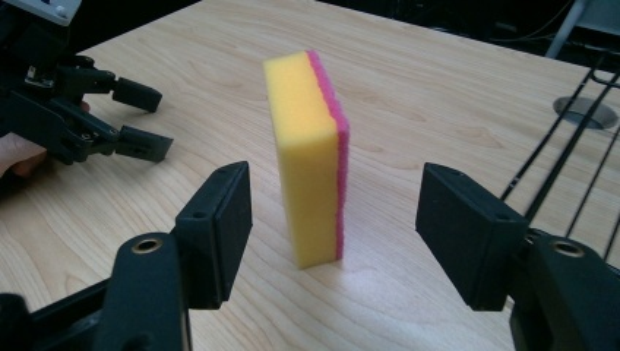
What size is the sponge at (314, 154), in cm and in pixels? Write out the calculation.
Actual span ~ 12.2 cm
Opposite edges: (299, 53), (330, 260)
Span in the image = sqrt((330 - 299)**2 + (260 - 53)**2) = 209 px
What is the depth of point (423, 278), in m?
0.193
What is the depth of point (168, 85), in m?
0.364
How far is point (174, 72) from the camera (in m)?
0.382
